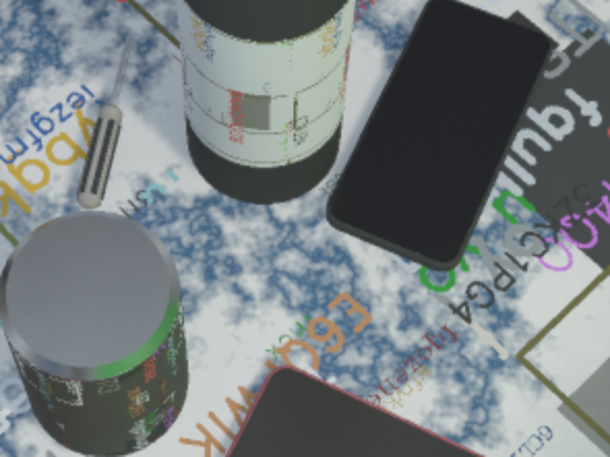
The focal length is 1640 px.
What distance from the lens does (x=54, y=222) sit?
66.5 centimetres

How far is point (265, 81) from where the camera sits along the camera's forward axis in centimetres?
68.6

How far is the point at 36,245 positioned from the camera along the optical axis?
0.660 meters

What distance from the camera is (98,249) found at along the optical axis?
2.165 ft

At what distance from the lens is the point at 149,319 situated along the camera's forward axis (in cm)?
64.8

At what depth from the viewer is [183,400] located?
2.418 ft

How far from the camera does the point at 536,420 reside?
2.465 ft

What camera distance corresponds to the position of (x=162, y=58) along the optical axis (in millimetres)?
826

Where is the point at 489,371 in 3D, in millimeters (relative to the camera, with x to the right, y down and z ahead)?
(84, 65, 761)

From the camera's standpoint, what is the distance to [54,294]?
0.651 metres
